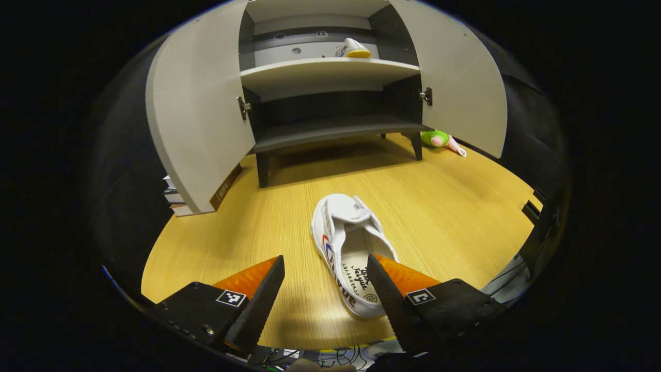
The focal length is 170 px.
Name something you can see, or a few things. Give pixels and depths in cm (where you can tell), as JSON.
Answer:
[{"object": "white shoe", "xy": [347, 249]}, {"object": "green plush toy", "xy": [438, 138], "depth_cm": 42.7}]

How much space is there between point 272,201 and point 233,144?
0.532ft

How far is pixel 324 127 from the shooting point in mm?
383

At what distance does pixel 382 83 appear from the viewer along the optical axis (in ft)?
1.44

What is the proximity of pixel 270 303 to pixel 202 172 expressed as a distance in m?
0.17

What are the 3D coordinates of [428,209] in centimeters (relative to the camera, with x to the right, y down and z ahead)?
(18.0, 4.6, 25.9)

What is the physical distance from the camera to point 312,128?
39.4cm

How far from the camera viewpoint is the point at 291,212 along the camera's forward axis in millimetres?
304

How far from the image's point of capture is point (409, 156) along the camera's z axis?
0.45 m

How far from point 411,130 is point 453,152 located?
0.836ft

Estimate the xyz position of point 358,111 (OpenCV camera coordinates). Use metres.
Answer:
(0.107, -0.316, 0.543)

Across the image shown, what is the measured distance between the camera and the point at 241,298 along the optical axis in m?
0.06

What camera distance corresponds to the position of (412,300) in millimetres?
60

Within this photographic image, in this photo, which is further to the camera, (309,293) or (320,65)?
(320,65)

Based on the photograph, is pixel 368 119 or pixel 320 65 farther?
pixel 368 119

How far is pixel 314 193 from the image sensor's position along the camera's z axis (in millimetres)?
348

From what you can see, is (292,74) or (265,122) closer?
(292,74)

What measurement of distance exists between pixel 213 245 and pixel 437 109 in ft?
1.94
